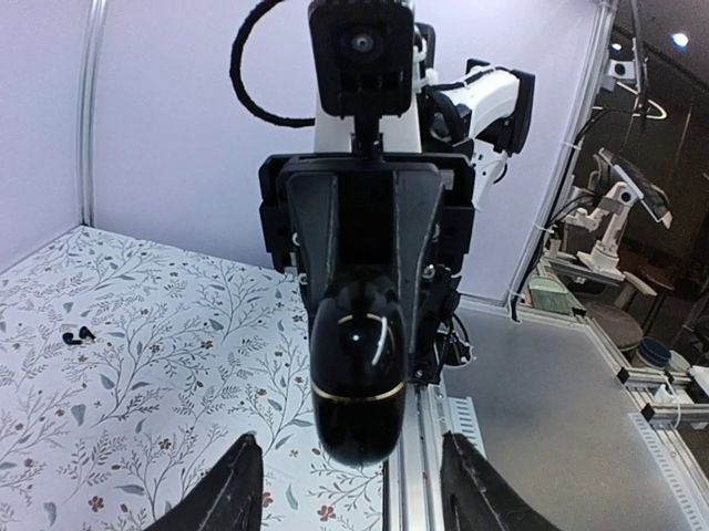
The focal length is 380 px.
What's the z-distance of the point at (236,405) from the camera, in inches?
16.4 in

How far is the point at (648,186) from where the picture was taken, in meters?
0.567 m

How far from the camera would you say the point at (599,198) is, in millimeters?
689 mm

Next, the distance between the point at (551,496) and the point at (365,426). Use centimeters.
45.5 cm

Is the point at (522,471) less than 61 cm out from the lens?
Yes

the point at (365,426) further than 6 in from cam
No

